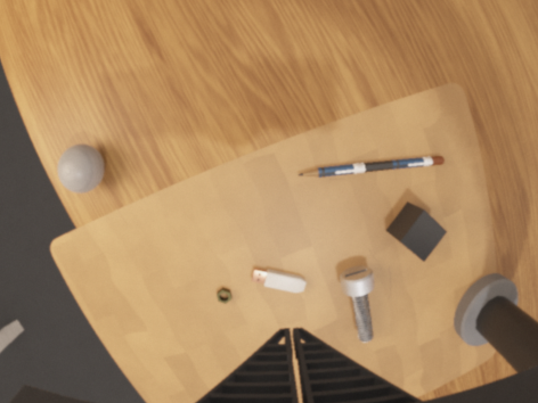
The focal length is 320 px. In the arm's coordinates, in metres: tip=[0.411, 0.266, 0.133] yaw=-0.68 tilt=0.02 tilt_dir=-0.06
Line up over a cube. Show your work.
Cube: pixel (416, 230)
Going straight down, the gripper lands at: (273, 224)
Offset right in the image ≈ 0.119 m
Offset up in the image ≈ 0.000 m
Image right, in the arm's axes = (cos(yaw), sin(yaw)) = (cos(-0.68), sin(-0.68)) = (0.778, -0.629)
Image up, in the arm's axes = (-sin(yaw), cos(yaw)) = (0.629, 0.778)
Move = offset right × image right + offset up × image up = 0.119 × (0.778, -0.629) + 0.000 × (0.629, 0.778) = (0.093, -0.075) m
Target = tip + move = (0.411, 0.266) + (0.093, -0.075) = (0.504, 0.191) m
Length of the move = √(0.093² + (-0.075)²) = 0.119 m
Lined up before the move (within 0.02 m)? 0.119 ≥ 0.02, so no
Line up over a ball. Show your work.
Ball: pixel (81, 169)
Going straight down, the gripper lands at: (273, 224)
Offset right in the image ≈ -0.152 m
Offset up in the image ≈ 0.059 m
Image right, in the arm's axes = (cos(yaw), sin(yaw)) = (cos(-0.68), sin(-0.68)) = (0.778, -0.629)
Image up, in the arm's axes = (-sin(yaw), cos(yaw)) = (0.629, 0.778)
Move = offset right × image right + offset up × image up = -0.152 × (0.778, -0.629) + 0.059 × (0.629, 0.778) = (-0.081, 0.142) m
Target = tip + move = (0.411, 0.266) + (-0.081, 0.142) = (0.330, 0.408) m
Length of the move = √((-0.081)² + 0.142²) = 0.163 m
Lined up before the move (within 0.02 m)? 0.163 ≥ 0.02, so no
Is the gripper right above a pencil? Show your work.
Pencil: pixel (374, 166)
Going straight down, the gripper lands at: (273, 224)
Offset right in the image ≈ 0.088 m
Offset up in the image ≈ 0.050 m
Image right, in the arm's axes = (cos(yaw), sin(yaw)) = (cos(-0.68), sin(-0.68)) = (0.778, -0.629)
Image up, in the arm's axes = (-sin(yaw), cos(yaw)) = (0.629, 0.778)
Move = offset right × image right + offset up × image up = 0.088 × (0.778, -0.629) + 0.050 × (0.629, 0.778) = (0.100, -0.016) m
Target = tip + move = (0.411, 0.266) + (0.100, -0.016) = (0.511, 0.250) m
Length of the move = √(0.100² + (-0.016)²) = 0.101 m
Lined up (within 0.02 m)? 0.101 ≥ 0.02, so no
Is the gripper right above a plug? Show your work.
Plug: pixel (279, 280)
Going straight down, the gripper lands at: (273, 224)
Offset right in the image ≈ 0.005 m
Offset up in the image ≈ -0.050 m
Image right, in the arm's axes = (cos(yaw), sin(yaw)) = (cos(-0.68), sin(-0.68)) = (0.778, -0.629)
Image up, in the arm's axes = (-sin(yaw), cos(yaw)) = (0.629, 0.778)
Move = offset right × image right + offset up × image up = 0.005 × (0.778, -0.629) + (-0.050) × (0.629, 0.778) = (-0.028, -0.042) m
Target = tip + move = (0.411, 0.266) + (-0.028, -0.042) = (0.383, 0.224) m
Length of the move = √((-0.028)² + (-0.042)²) = 0.050 m
Lined up (within 0.02 m)? 0.050 ≥ 0.02, so no
